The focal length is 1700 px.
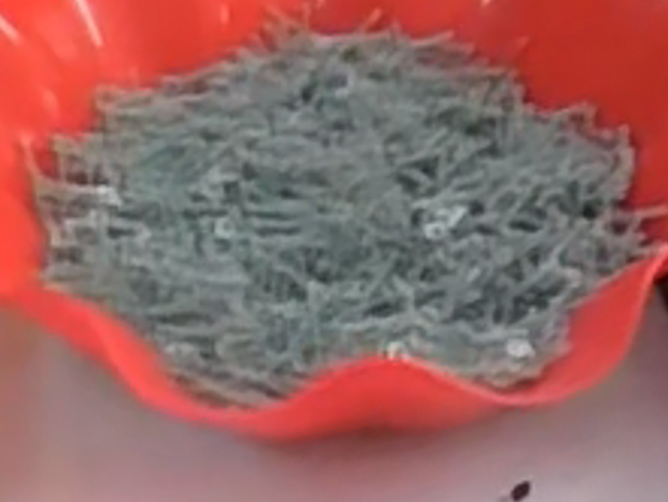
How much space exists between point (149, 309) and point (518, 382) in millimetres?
102

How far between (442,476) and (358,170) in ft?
0.320

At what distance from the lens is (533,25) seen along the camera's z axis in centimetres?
53.4

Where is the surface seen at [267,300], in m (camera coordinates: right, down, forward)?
(-0.018, 0.013, 0.449)

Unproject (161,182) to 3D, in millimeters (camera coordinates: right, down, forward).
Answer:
(-49, -19, 486)

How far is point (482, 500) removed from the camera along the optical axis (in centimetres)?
43.3

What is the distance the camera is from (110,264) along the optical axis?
0.456 m

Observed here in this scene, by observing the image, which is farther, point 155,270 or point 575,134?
point 575,134

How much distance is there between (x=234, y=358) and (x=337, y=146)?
8.9 cm

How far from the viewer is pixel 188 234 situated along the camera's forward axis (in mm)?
468

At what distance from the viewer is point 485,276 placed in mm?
450

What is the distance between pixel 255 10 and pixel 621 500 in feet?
0.692

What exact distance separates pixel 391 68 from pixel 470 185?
0.242 feet

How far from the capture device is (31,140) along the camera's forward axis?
500mm

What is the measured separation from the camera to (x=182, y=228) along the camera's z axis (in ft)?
1.543

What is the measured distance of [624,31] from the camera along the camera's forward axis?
0.511m

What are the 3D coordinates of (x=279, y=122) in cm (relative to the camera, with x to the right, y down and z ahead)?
(-1.6, -3.8, 50.8)

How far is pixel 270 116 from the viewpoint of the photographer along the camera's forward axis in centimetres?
51.1

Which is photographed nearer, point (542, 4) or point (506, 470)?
point (506, 470)

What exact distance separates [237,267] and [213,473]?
0.057m
